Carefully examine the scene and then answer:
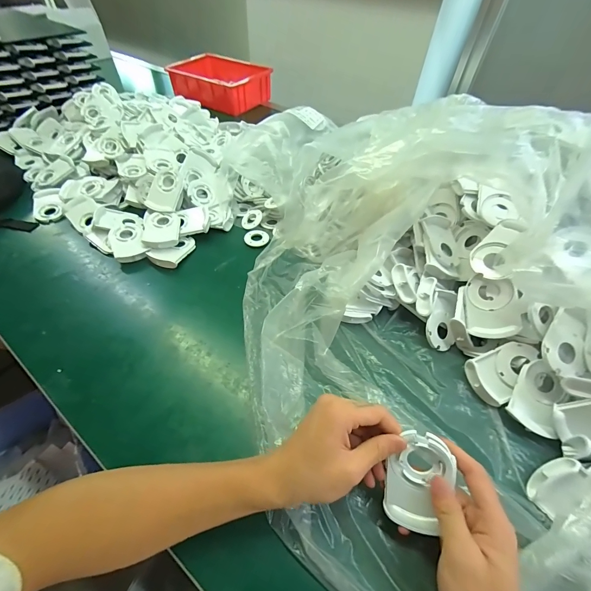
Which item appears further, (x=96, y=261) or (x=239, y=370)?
(x=96, y=261)

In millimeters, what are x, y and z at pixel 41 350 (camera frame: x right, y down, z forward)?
(-336, 73, 393)

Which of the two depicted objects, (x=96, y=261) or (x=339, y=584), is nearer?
(x=339, y=584)

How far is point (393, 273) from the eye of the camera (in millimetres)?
439

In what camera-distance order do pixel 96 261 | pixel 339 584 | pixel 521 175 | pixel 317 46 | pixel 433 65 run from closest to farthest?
pixel 339 584
pixel 521 175
pixel 96 261
pixel 433 65
pixel 317 46

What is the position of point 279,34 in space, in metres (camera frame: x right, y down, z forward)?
(-0.074, -1.208, 1.412)

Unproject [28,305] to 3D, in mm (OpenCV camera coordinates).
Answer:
(-405, 15, 450)

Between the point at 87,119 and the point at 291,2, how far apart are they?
1.152m

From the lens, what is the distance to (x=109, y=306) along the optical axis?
44.5 centimetres

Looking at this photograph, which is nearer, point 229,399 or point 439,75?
point 229,399

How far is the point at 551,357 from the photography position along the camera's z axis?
13.02 inches

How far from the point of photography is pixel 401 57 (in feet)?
4.828

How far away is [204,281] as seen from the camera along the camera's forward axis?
48.9cm

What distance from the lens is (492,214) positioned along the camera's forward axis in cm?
42.0

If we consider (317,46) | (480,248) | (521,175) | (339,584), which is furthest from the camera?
(317,46)

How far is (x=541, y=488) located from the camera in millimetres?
300

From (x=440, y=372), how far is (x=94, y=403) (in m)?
0.432

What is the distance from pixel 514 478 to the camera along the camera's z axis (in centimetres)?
31.9

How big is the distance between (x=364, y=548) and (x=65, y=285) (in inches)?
20.97

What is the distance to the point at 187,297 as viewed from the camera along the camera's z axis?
1.524 feet

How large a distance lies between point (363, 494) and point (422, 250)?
1.077 feet

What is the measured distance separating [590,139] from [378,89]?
1458mm

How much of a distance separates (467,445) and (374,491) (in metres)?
0.119
